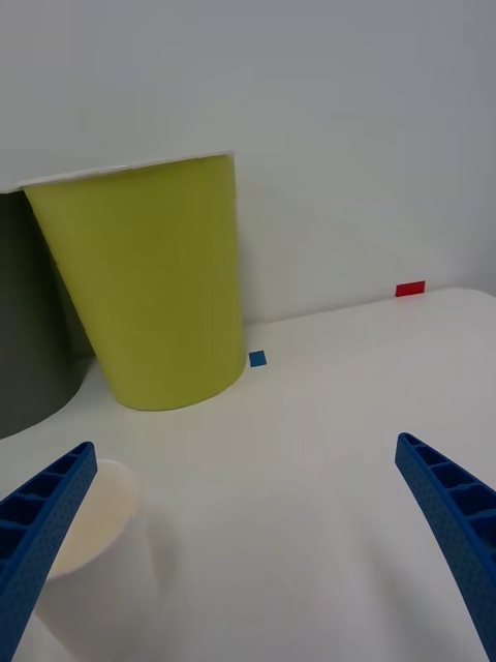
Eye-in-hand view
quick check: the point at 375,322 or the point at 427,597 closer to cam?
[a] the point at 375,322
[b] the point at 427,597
b
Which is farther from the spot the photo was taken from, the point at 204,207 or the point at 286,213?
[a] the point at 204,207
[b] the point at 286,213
b
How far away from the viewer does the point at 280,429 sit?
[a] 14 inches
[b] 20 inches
a
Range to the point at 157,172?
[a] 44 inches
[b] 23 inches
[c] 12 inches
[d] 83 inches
c
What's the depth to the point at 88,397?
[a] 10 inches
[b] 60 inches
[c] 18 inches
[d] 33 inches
c
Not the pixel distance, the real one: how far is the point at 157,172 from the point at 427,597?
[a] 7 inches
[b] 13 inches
b
